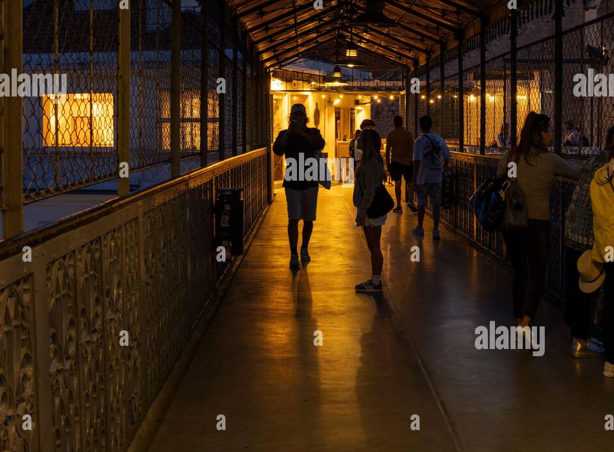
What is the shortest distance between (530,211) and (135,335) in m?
3.34

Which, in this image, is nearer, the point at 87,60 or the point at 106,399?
the point at 106,399

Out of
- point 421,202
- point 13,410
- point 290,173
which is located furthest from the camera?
point 421,202

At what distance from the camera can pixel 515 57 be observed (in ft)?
35.4

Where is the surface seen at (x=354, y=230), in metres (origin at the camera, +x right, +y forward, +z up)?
(0.72, 14.06, -0.07)

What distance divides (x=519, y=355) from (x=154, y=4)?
3610 mm

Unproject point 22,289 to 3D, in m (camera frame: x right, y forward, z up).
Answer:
(-0.85, 2.78, -0.19)

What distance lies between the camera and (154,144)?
22.5ft

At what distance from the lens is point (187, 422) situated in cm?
484

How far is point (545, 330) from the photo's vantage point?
7.10 m

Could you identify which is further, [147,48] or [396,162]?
[396,162]

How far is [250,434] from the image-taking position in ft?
15.2

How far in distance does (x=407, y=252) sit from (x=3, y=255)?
9.21m

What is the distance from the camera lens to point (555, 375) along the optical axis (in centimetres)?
578

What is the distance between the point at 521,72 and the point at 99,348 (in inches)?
461

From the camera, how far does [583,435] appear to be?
463cm

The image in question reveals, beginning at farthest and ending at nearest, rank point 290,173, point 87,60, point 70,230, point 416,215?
point 416,215 → point 290,173 → point 87,60 → point 70,230

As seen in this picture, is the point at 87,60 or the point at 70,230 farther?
the point at 87,60

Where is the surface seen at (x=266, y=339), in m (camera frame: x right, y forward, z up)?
(-0.29, 6.77, -0.82)

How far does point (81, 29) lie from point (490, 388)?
11.3 ft

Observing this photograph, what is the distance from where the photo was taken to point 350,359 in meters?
6.17

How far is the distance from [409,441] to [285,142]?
581 cm

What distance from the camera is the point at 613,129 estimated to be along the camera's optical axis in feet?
17.7
